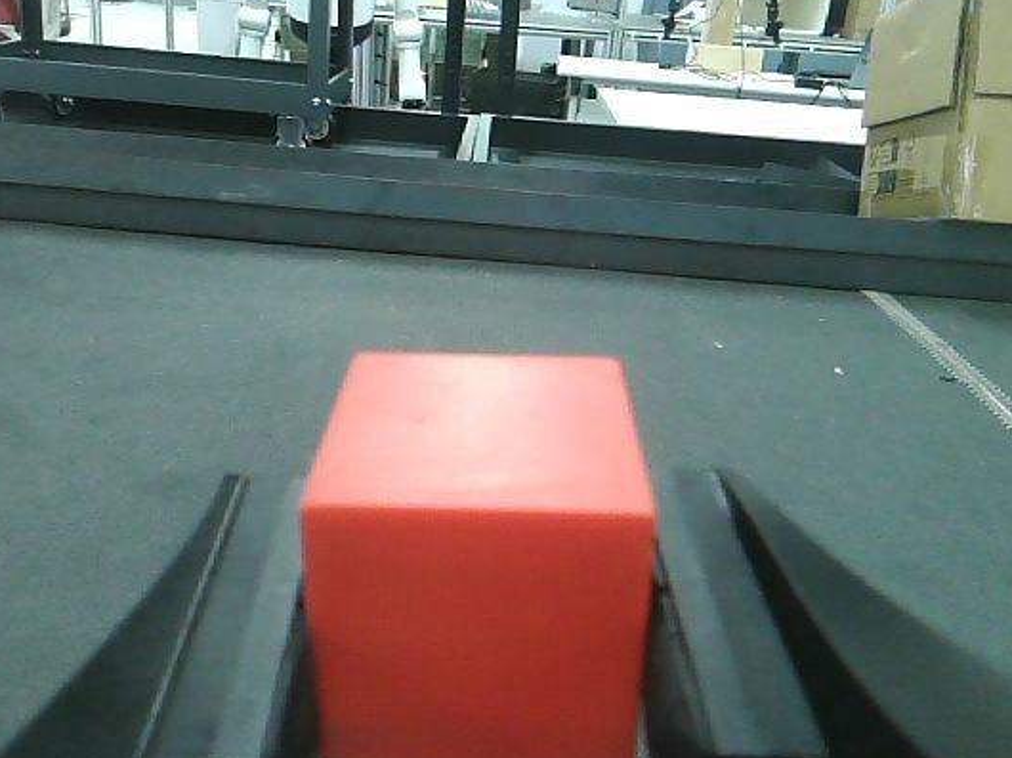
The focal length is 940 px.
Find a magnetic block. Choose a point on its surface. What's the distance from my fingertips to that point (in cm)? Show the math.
Where the fingertips would meet: pixel (470, 511), depth ≈ 12.0 cm
Magnetic block: pixel (476, 558), depth ≈ 8.6 cm
Forward = object depth - fingertip depth = 8.6 - 12.0 = -3.4 cm
Right of the fingertips ≈ 0.0 cm
Down from the fingertips ≈ -0.4 cm
Straight-line distance = √(forward² + right² + down²) = √((-3.4)² + 0.0² + (-0.4)²) = 3.4 cm
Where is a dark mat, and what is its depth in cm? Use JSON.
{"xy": [86, 346], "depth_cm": 72.7}
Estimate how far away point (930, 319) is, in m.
0.910
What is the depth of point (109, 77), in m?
1.634
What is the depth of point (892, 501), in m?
0.601
